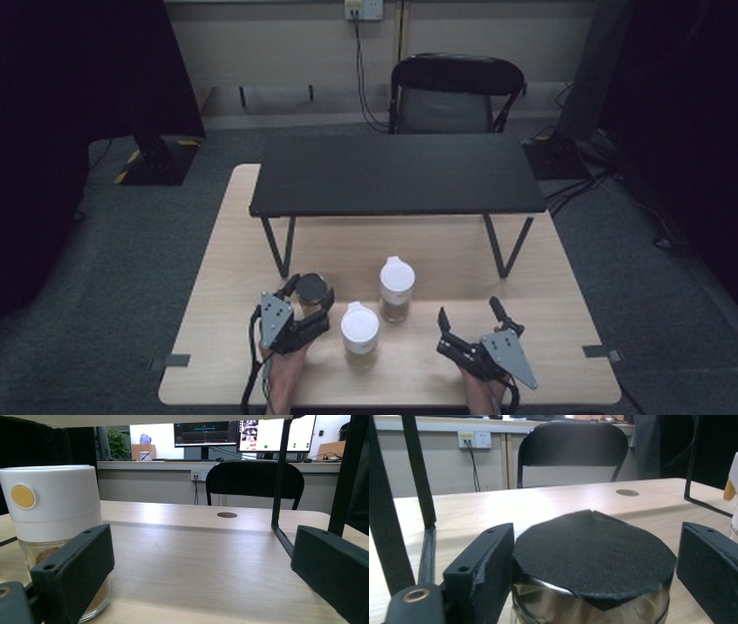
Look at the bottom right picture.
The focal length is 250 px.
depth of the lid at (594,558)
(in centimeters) Approximately 7.7 cm.
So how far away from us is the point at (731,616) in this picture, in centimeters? Approximately 6.7 cm.
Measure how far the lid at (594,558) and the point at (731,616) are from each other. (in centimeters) Approximately 4.3 cm.
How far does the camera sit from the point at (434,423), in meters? Approximately 1.297 m.
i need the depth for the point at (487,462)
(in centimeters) Approximately 146.6 cm.
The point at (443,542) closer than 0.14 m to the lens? No.
